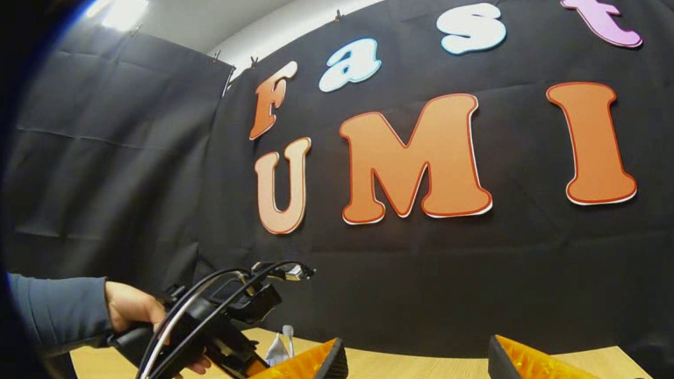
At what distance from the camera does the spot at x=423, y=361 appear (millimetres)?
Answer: 509 mm, roughly.
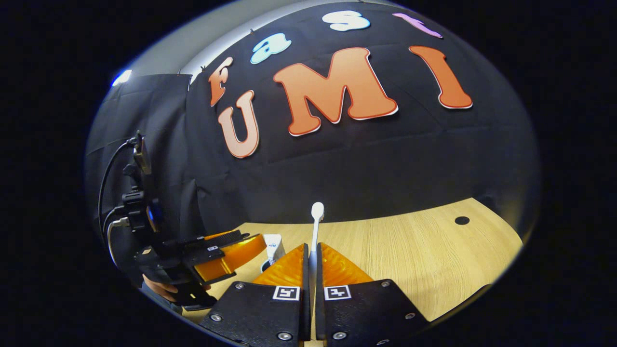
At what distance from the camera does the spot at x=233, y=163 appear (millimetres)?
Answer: 692 mm, roughly.
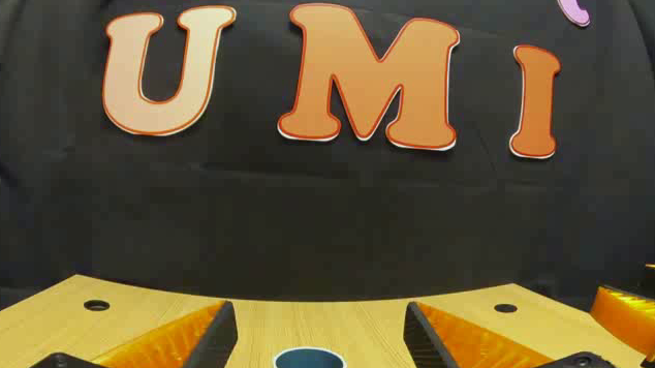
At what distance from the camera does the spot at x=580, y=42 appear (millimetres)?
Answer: 648 mm, roughly.
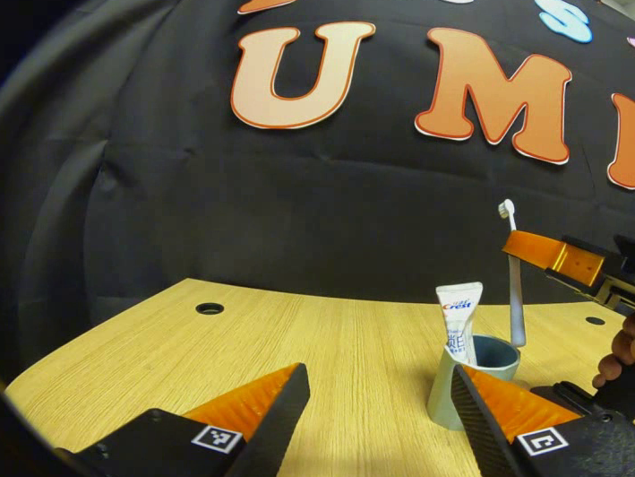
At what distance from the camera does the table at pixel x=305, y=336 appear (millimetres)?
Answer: 459 mm, roughly.
